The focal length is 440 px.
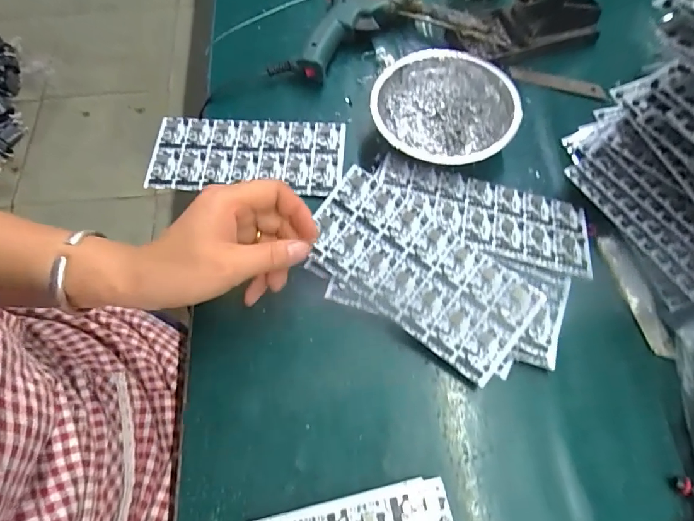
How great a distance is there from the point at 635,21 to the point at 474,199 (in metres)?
0.343

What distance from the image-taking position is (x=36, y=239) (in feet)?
0.957

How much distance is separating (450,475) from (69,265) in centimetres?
29.0

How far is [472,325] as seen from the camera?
31.7 cm

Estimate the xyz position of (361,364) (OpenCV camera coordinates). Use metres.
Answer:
(0.011, 0.078, 0.328)

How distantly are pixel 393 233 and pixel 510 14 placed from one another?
0.306 metres

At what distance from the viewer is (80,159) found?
1.371 meters

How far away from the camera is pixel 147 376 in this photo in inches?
15.28

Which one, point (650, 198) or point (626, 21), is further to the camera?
point (626, 21)

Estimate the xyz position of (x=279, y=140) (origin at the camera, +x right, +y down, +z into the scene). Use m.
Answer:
(-0.063, -0.112, 0.410)

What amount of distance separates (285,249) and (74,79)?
5.617ft

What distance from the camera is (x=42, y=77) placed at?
4.780 ft

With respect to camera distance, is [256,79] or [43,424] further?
[256,79]

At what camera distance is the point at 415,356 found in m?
0.332

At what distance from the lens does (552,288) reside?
33.2 centimetres

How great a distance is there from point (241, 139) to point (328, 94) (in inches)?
4.04

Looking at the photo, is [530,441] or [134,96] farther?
[134,96]

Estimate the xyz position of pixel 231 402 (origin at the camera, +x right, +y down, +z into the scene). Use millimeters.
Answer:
(-84, 103, 318)

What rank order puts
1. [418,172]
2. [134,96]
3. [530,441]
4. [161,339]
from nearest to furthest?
[530,441], [418,172], [161,339], [134,96]

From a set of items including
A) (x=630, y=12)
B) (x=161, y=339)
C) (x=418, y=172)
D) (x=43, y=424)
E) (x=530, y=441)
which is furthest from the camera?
(x=630, y=12)

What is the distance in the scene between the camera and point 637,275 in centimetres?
34.9

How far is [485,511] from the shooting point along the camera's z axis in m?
0.287

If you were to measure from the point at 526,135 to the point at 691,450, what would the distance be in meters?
0.282
